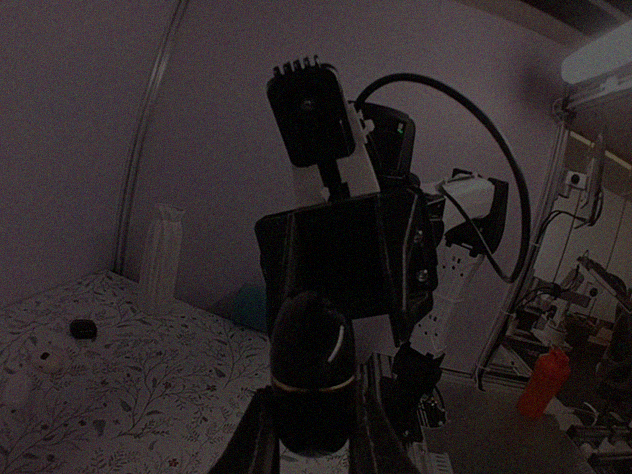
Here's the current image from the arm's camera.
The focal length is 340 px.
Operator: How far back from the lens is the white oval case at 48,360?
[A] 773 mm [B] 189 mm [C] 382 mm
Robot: C
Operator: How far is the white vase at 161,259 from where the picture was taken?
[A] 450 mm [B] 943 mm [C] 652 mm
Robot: C
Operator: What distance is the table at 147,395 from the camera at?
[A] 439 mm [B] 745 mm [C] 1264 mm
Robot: A
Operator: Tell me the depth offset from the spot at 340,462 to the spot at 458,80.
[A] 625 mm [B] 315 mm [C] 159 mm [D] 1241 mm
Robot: A
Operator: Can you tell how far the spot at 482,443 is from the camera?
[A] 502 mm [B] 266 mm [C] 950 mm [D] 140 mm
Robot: A
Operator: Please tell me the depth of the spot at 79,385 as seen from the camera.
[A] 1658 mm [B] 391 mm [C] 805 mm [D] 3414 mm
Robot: B
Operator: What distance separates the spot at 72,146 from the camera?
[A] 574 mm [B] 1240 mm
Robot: A
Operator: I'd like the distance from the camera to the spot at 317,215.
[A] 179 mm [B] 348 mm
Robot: A
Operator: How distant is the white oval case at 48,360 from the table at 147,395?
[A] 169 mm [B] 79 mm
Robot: A
